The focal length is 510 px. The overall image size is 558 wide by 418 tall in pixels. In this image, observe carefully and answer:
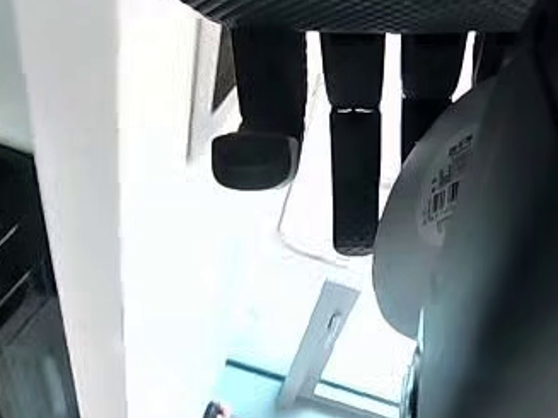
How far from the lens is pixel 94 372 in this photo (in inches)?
15.68

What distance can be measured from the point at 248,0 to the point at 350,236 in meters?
0.09

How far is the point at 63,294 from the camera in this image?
0.33m

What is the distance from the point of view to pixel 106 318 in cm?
34.4

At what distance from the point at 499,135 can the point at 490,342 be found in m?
0.02

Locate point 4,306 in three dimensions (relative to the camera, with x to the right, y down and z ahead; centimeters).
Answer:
(-21.4, 7.6, 46.7)

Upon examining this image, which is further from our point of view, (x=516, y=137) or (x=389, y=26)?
(x=389, y=26)

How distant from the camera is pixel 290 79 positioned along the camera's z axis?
0.14 meters

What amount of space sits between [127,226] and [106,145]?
6.1 centimetres

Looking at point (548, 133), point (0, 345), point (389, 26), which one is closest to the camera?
point (548, 133)

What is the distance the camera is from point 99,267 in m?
0.31

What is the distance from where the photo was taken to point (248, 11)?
9.6 centimetres

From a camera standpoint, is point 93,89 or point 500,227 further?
point 93,89

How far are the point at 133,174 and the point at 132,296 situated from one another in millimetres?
103

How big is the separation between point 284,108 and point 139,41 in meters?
0.11

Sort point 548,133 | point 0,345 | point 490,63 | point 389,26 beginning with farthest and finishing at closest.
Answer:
1. point 0,345
2. point 490,63
3. point 389,26
4. point 548,133

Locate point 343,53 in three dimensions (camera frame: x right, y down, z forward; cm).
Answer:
(1.8, -4.3, 13.7)

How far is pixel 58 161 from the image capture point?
255 millimetres

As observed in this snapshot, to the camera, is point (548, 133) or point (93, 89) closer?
point (548, 133)

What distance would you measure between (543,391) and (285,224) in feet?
3.42

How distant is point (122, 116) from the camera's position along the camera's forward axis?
0.761 feet

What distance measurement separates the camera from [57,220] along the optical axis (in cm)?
28.4

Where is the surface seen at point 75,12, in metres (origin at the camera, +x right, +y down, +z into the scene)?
(-0.072, -0.072, 0.200)
